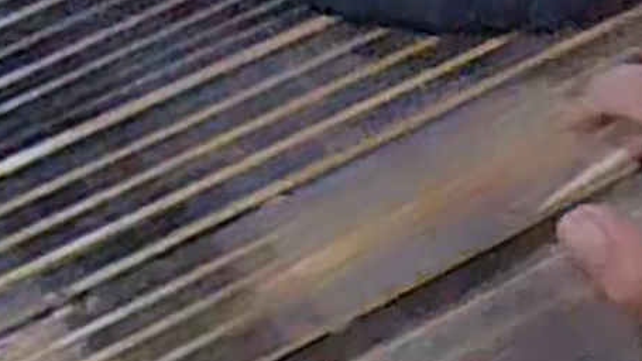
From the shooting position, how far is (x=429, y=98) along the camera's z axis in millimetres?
411

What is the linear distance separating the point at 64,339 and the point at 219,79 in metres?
0.113

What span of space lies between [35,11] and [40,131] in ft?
0.162

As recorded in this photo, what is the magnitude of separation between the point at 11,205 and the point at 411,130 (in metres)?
0.151

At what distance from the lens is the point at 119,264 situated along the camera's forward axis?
0.394 meters

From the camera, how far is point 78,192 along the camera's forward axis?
1.353 feet

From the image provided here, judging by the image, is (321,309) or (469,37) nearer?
(321,309)

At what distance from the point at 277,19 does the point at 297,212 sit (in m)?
0.079

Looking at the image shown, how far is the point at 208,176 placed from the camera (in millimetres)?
408

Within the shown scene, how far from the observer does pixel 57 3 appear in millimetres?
437

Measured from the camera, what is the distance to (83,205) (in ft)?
1.345

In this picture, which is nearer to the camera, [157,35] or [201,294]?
[201,294]

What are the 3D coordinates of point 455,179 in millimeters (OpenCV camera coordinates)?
(49, 0, 393)

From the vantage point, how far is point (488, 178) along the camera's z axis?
1.276ft

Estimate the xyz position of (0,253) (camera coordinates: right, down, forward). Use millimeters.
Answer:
(-114, 26, 399)

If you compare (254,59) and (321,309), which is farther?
(254,59)

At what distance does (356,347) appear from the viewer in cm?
36.0

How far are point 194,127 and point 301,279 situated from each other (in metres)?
0.080

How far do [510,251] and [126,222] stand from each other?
141mm

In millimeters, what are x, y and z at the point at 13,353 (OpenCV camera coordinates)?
(-104, 59, 378)

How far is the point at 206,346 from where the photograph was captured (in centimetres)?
36.8
